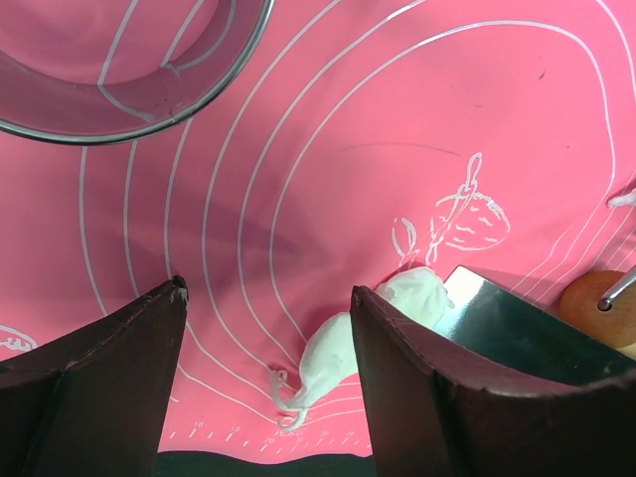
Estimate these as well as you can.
**Question:** Report the depth value at the wooden roller.
**Answer:** 19.5 cm

